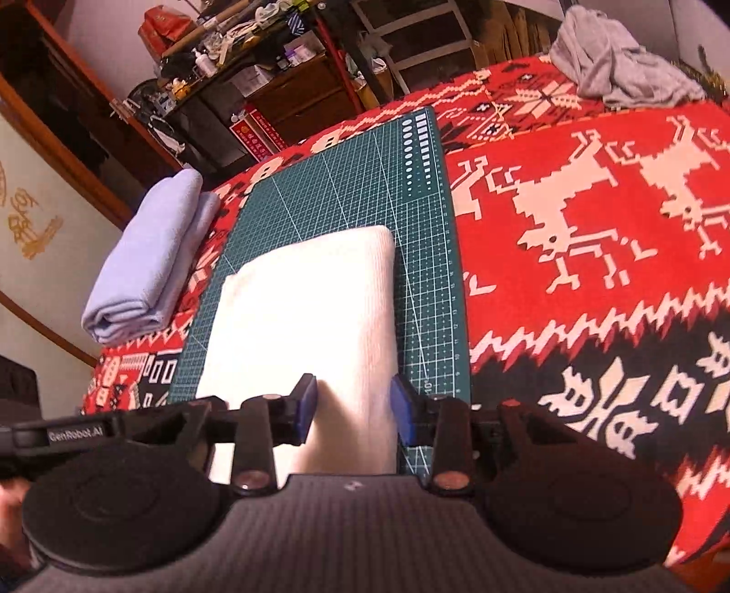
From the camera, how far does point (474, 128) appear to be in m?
0.303

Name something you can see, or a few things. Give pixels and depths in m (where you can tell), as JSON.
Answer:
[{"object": "folded light-blue blanket", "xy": [151, 256], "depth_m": 0.404}, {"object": "crumpled grey garment", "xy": [621, 78]}, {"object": "mat", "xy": [424, 283], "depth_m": 0.226}, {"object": "red patterned bedspread", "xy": [593, 228], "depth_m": 0.176}]

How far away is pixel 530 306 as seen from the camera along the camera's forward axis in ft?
0.579

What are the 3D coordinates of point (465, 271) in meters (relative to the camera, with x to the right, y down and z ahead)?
(0.075, -0.018, 0.216)

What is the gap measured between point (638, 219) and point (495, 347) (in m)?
0.135

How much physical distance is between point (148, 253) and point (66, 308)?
1.230 meters

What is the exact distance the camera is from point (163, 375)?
13.43 inches

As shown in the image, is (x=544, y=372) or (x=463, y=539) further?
(x=544, y=372)

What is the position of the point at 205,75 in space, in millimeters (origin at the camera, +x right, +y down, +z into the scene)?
(-781, -1188, 1383)

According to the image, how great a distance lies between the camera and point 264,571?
3.4 cm

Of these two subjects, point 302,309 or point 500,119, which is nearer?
point 302,309

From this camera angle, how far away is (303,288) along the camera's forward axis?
0.677ft

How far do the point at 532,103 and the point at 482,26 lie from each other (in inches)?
52.26

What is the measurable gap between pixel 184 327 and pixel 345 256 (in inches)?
10.16

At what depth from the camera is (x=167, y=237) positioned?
0.421 metres

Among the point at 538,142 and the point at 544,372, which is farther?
the point at 538,142

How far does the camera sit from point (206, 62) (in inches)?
51.79

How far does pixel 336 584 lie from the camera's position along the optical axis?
0.033m
